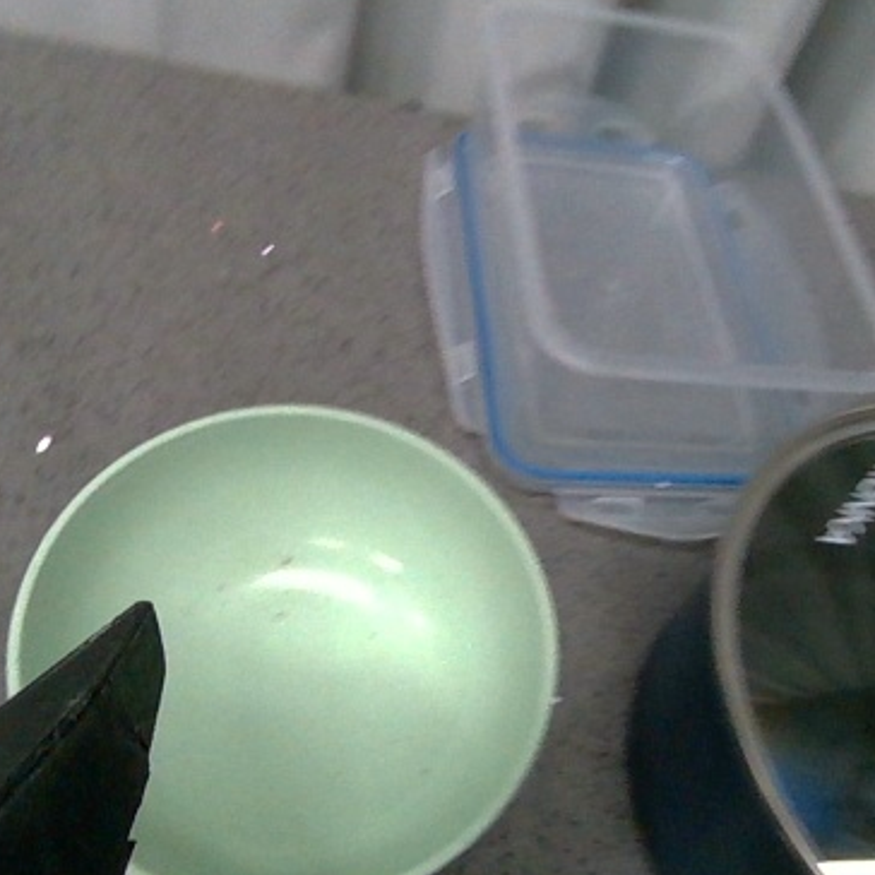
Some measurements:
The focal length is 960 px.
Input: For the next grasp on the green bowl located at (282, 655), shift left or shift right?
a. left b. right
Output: a
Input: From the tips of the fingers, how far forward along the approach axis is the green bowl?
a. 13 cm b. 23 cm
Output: a
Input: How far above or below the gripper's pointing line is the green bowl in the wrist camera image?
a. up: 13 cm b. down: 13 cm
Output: b
